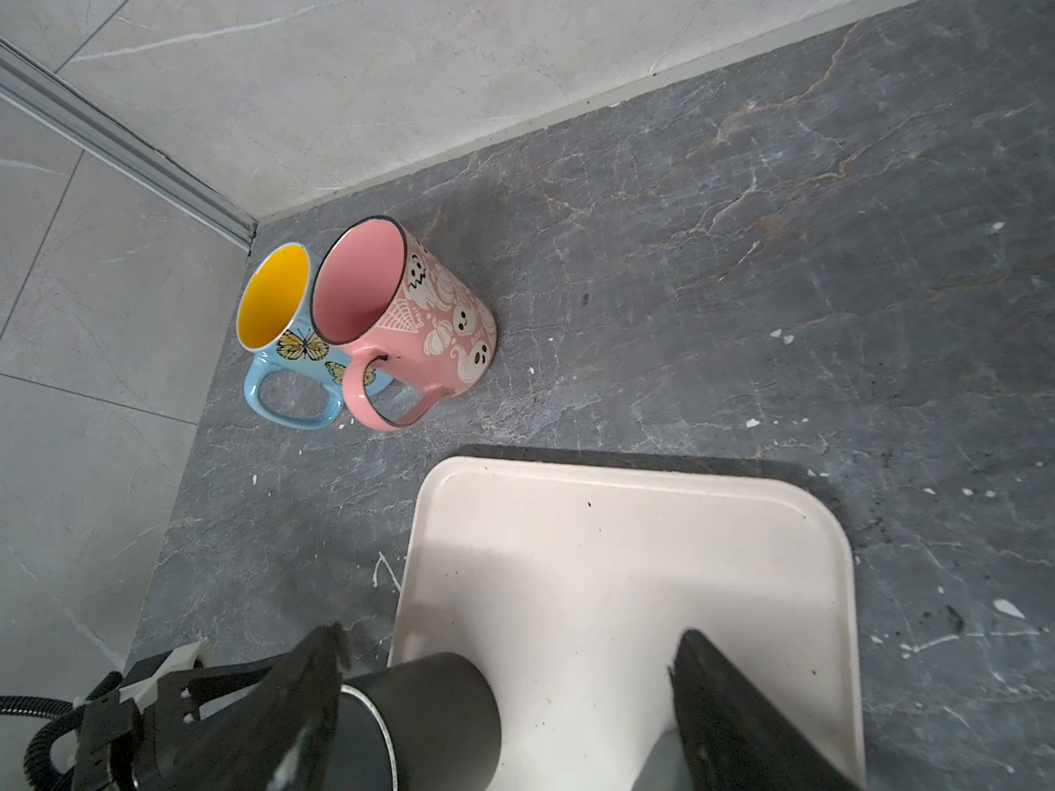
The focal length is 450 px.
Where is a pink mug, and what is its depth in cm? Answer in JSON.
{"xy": [399, 314], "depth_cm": 27.4}
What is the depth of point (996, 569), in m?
0.198
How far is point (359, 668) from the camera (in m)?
0.346
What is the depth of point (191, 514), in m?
0.516
